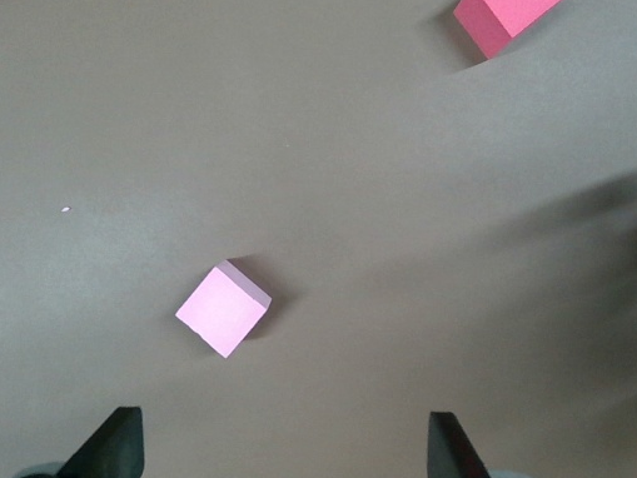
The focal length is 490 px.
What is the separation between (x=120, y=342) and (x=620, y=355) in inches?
20.74

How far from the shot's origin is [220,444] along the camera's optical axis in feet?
1.671

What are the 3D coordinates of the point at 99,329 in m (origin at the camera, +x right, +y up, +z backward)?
(-0.229, -0.095, -0.501)

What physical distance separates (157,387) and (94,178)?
22.6 centimetres

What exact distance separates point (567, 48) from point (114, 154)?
1.538 ft

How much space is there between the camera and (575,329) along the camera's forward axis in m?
0.505

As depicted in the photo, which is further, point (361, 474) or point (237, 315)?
point (361, 474)

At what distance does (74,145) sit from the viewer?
0.491 m

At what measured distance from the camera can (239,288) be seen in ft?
1.445

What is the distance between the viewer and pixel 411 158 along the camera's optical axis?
1.622ft

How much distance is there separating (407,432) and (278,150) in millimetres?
325

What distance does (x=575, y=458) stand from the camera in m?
0.513

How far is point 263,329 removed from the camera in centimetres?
50.2

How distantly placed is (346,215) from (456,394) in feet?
0.729

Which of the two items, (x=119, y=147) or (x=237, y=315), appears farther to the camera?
(x=119, y=147)

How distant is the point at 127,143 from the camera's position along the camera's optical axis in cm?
49.1

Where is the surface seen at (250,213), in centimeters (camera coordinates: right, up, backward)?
(-6.9, 2.6, -49.6)

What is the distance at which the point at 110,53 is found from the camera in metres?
0.487

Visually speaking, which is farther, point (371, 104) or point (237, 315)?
point (371, 104)

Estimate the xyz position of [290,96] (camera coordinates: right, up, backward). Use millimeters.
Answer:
(-28, 142, -490)

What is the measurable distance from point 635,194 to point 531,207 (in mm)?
108
